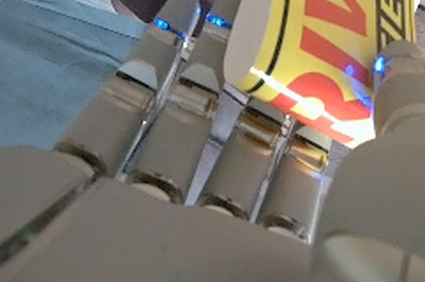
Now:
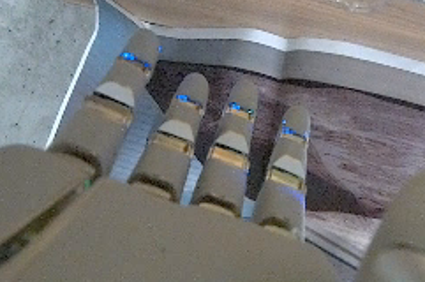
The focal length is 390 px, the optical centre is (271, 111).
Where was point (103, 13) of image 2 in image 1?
out of view
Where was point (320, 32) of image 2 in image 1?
out of view
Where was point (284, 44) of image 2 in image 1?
out of view
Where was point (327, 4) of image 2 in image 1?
out of view
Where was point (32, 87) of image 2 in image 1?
out of view
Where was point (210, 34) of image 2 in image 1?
out of view
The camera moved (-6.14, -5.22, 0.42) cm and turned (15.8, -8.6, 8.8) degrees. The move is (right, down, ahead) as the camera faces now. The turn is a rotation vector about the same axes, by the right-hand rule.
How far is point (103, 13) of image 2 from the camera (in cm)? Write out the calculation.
Same point in image 1: out of view, so can't triangulate
Depth by eye ≈ 51.6 cm
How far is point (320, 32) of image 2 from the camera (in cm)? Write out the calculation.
Same point in image 1: out of view, so can't triangulate
Depth by eye ≈ 48.3 cm
